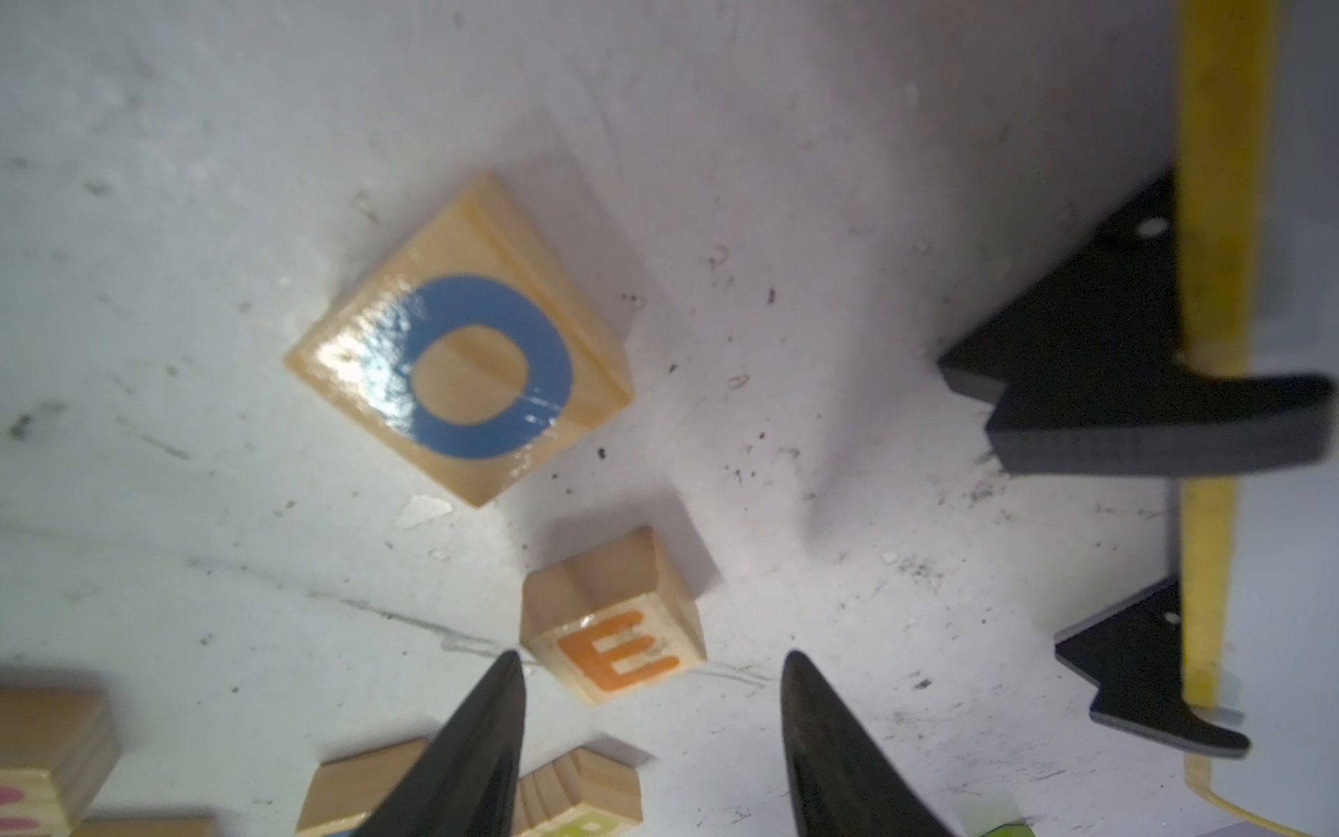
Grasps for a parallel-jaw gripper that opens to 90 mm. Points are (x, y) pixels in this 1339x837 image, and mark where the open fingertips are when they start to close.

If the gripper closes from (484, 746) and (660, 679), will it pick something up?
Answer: No

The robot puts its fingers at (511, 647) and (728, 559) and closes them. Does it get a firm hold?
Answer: Yes

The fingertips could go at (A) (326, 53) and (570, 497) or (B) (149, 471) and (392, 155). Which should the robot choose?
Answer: A

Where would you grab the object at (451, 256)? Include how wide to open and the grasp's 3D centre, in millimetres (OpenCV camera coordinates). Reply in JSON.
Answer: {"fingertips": [[357, 442], [640, 215]], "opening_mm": 53, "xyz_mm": [-24, -10, 66]}

